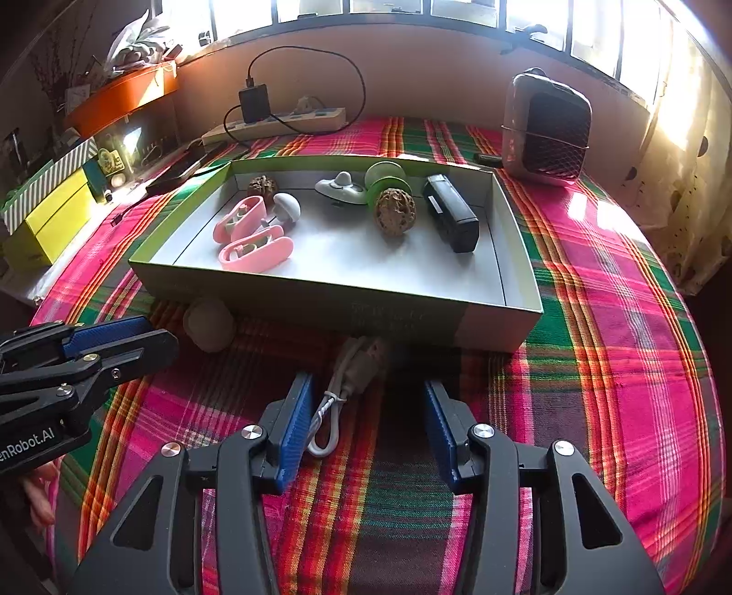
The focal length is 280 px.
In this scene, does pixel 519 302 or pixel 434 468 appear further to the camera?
pixel 519 302

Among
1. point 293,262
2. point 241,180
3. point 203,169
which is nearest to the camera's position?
point 293,262

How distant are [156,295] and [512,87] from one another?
0.385 metres

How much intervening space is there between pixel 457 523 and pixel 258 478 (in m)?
0.082

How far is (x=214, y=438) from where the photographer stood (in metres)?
0.110

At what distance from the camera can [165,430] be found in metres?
0.109

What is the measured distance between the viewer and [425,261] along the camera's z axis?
0.581 feet

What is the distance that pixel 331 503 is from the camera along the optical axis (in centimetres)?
9.4

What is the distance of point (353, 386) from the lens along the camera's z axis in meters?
0.116

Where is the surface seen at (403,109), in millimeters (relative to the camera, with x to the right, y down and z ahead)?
(73, -369, 428)

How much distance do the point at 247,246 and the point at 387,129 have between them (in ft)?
1.105

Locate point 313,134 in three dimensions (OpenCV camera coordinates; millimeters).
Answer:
(-76, -259, 361)

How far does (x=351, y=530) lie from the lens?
0.086 meters

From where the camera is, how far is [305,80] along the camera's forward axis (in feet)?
1.298

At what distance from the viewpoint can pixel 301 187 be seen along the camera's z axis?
0.236 meters

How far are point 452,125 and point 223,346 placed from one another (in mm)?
500

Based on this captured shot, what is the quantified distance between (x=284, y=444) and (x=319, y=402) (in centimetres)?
5.0

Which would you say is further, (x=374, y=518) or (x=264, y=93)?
(x=264, y=93)

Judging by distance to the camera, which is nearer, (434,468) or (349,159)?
(434,468)

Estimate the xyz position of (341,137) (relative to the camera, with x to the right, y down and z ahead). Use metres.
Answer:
(-0.032, -0.237, 0.344)

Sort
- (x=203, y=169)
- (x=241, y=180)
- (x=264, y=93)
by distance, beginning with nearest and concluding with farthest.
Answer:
(x=241, y=180) < (x=203, y=169) < (x=264, y=93)

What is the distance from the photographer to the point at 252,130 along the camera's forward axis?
37.3 centimetres

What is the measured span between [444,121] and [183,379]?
1.806ft
